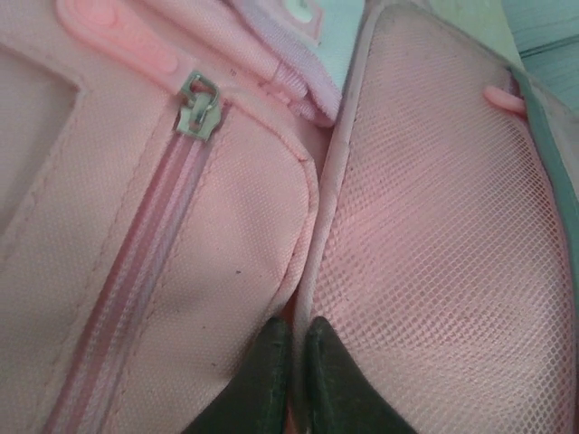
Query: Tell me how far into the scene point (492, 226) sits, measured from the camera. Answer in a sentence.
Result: It's roughly 151 millimetres from the lens.
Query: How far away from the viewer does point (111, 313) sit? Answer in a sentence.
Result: That's 84 millimetres.
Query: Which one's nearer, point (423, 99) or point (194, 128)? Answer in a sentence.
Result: Pretty sure it's point (194, 128).
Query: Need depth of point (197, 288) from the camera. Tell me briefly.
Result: Roughly 94 millimetres.
